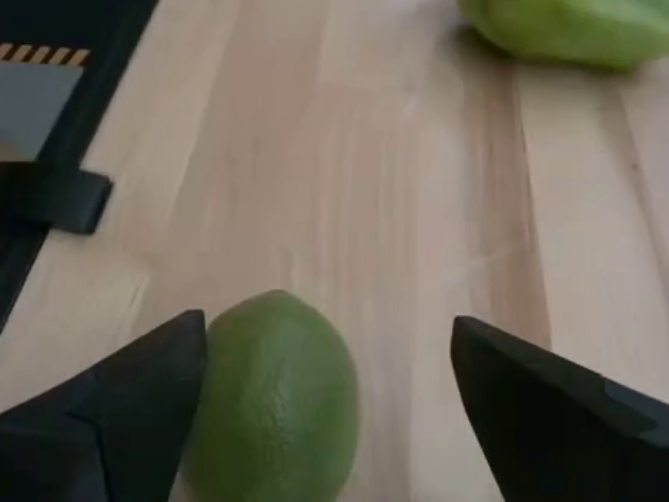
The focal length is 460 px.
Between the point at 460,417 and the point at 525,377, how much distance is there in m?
0.067

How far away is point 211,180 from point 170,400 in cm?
11.4

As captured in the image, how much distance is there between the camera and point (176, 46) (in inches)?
8.46

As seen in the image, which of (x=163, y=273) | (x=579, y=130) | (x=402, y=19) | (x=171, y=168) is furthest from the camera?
(x=402, y=19)

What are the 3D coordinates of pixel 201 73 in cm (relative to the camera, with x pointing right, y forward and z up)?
(-6.1, 20.7, 8.2)

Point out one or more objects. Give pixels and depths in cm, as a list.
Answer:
- green lime (276,400): 9.6 cm

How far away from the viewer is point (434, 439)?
0.138m

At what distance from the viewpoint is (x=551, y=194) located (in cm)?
18.7

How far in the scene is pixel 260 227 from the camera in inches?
6.65

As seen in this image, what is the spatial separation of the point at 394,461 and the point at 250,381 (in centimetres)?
6.1

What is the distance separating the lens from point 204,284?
0.511 feet

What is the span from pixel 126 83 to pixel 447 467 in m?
0.198

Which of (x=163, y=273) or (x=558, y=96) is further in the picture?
(x=558, y=96)

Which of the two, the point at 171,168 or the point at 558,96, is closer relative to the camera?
the point at 171,168

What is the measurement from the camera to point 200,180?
0.177 meters

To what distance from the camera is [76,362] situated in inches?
5.46

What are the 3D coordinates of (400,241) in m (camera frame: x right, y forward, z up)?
(0.023, 0.171, 0.003)

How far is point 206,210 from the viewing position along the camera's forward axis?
0.171m
